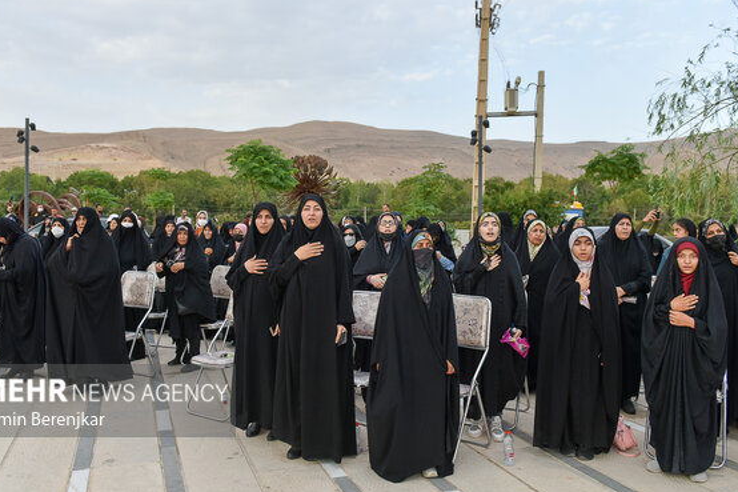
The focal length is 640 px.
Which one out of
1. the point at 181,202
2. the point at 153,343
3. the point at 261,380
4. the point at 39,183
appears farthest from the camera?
the point at 39,183

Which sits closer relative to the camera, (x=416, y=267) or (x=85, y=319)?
(x=416, y=267)

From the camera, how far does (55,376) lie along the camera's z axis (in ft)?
20.6

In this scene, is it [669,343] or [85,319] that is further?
[85,319]

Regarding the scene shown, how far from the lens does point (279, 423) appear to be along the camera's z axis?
186 inches

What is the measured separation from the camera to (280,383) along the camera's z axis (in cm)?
476

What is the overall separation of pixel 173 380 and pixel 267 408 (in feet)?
7.42

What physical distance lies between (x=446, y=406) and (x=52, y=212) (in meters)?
23.0

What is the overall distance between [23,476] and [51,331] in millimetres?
2390

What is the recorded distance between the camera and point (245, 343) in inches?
204

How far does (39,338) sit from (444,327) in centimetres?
470

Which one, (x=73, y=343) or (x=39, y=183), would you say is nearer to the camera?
(x=73, y=343)

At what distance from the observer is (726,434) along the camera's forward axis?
16.7 feet

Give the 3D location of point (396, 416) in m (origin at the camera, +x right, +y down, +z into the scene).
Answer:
(0.18, 1.12, 4.24)

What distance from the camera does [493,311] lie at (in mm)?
5338

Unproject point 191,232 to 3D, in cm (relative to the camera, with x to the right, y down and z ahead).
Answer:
(-215, -16, 769)

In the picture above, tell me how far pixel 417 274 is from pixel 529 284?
8.44ft

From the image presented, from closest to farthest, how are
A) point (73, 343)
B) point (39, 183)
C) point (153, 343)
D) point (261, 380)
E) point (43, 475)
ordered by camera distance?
point (43, 475) → point (261, 380) → point (73, 343) → point (153, 343) → point (39, 183)

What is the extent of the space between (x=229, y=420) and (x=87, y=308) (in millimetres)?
2023

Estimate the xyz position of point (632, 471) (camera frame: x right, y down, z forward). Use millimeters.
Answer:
(1848, 1582, 4561)

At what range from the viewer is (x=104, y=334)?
253 inches

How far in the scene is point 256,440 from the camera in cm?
507

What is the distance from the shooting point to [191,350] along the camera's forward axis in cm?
748
